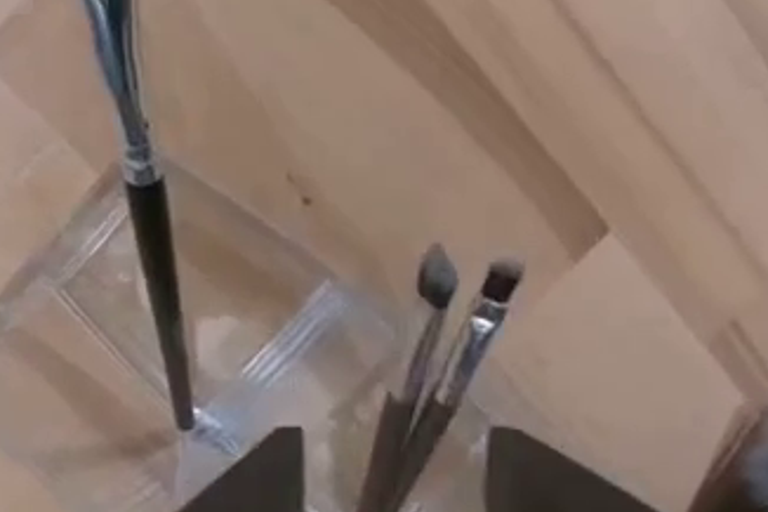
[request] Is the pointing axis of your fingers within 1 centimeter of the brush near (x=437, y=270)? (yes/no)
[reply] No.
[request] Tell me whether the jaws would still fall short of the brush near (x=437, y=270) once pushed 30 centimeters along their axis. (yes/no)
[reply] No.
